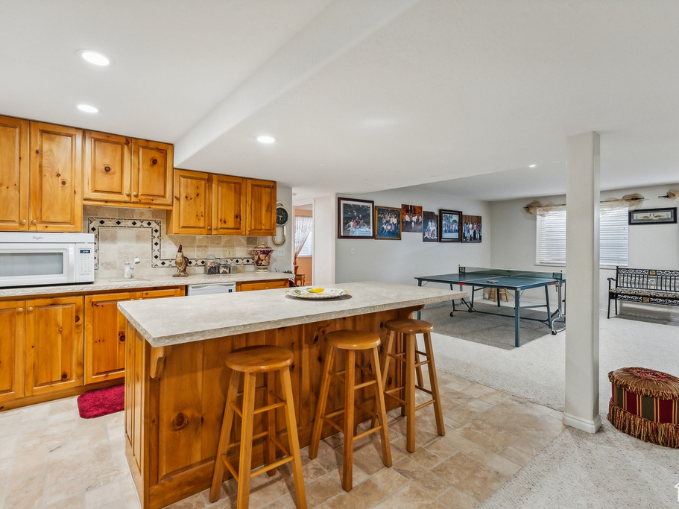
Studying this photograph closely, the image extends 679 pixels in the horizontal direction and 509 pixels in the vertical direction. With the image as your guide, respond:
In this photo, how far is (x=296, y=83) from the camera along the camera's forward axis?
1.74 metres

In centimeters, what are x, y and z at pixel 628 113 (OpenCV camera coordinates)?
(175, -85, 221)

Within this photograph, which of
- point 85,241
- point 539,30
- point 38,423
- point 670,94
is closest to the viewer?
point 539,30

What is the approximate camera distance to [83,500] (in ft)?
5.42

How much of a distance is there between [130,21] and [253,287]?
2639 mm

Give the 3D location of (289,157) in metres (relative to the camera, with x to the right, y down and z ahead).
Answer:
(-0.46, -0.89, 3.22)

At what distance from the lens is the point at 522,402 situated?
2.89 metres

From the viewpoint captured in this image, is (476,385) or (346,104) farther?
(476,385)

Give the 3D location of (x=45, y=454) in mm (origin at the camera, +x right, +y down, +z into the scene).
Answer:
(-1739, 1183, 2007)

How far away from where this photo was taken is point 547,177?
5.42 metres

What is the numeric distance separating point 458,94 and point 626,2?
76 centimetres

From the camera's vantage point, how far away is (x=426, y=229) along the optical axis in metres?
7.17

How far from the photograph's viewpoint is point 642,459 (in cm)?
214

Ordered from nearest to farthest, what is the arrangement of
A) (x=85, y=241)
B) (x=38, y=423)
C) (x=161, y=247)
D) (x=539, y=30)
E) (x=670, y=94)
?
(x=539, y=30), (x=670, y=94), (x=38, y=423), (x=85, y=241), (x=161, y=247)

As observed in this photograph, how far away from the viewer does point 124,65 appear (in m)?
1.94

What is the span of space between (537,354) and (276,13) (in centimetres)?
423

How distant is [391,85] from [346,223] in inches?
163

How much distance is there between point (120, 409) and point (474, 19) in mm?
3208

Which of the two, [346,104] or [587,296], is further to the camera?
[587,296]

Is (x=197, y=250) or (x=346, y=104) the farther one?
(x=197, y=250)

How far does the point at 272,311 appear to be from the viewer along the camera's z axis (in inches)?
71.3

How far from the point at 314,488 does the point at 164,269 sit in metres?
2.86

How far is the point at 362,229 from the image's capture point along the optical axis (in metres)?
6.11
